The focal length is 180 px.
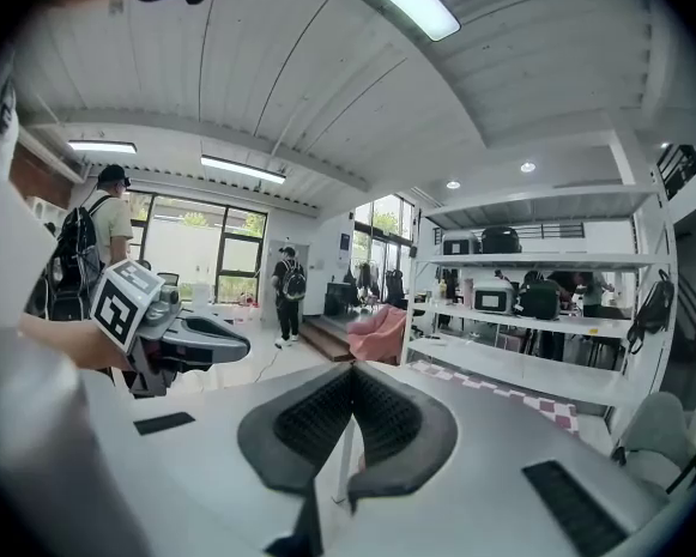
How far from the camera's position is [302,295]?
260.7 centimetres

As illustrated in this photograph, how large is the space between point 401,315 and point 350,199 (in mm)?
2444

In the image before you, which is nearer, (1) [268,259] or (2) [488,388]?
(2) [488,388]

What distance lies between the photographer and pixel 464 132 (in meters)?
1.42

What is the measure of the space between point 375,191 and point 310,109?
1696mm

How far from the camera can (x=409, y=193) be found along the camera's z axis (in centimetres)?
627.7

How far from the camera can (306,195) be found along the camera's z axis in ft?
12.03

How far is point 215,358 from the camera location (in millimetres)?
180

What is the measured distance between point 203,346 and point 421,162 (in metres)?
2.83

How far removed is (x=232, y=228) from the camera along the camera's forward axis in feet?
11.49

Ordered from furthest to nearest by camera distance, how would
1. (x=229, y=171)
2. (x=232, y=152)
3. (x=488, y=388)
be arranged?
(x=229, y=171) > (x=232, y=152) > (x=488, y=388)

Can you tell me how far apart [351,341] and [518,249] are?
6.695 feet

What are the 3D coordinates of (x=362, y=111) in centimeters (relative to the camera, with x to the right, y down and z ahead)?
(13.0, -170.2, 143.7)

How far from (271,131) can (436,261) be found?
93.21 inches

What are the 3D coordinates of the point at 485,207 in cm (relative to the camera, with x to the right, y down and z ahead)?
(109.2, -55.5, 115.7)

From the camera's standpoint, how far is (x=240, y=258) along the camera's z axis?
3655 millimetres

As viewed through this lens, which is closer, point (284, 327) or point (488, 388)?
point (488, 388)

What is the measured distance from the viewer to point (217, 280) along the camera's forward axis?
11.022 ft

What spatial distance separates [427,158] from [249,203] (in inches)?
140.28

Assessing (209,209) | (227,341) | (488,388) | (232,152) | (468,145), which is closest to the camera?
(227,341)

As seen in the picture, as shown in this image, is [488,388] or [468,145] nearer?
[488,388]

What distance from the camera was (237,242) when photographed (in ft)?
11.81

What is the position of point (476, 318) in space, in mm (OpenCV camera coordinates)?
(914, 294, 1119)
